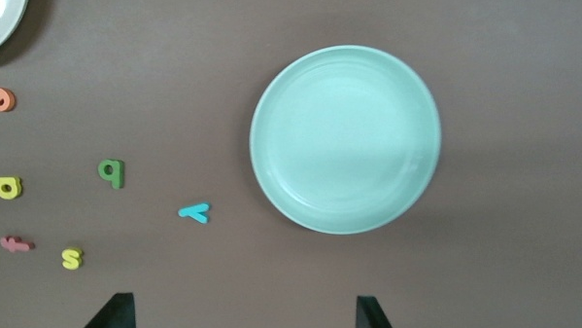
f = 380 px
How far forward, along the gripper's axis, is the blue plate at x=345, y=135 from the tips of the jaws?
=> approximately 0.256 metres
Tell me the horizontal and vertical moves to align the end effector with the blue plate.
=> right: 0.092 metres / up: 0.065 metres
